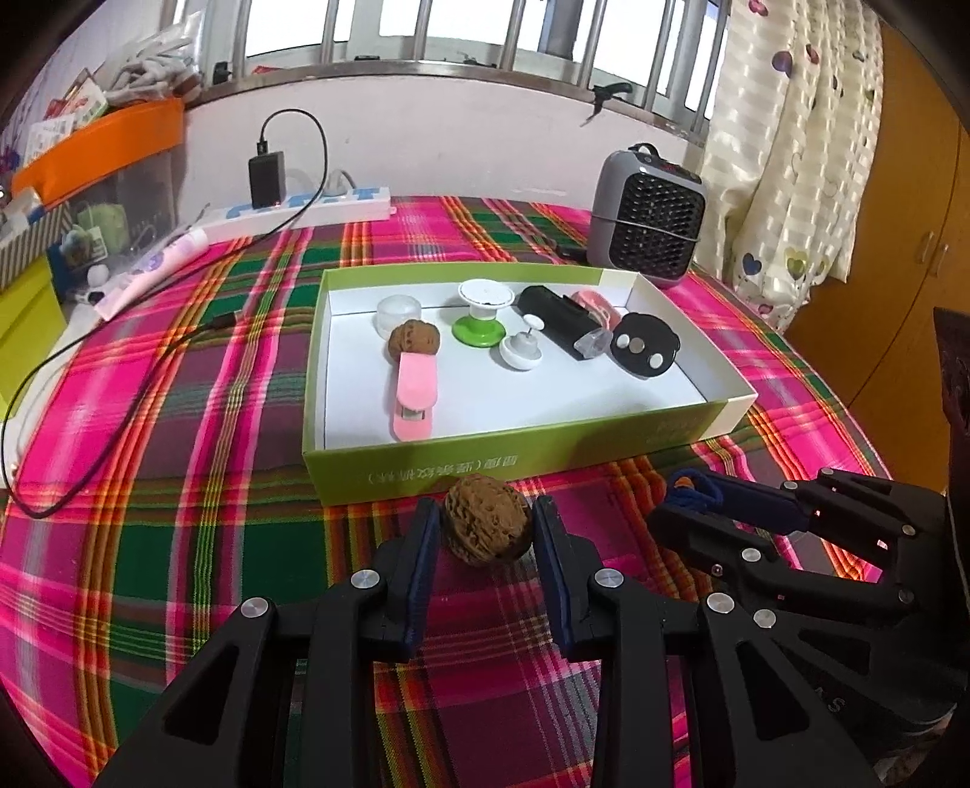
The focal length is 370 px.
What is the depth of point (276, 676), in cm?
5.2
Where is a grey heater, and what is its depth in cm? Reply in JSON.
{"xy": [648, 206], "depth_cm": 27.5}
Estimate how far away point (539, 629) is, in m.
0.119
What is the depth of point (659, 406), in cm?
21.2
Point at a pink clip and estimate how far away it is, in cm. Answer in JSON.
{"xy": [419, 370], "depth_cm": 16.9}
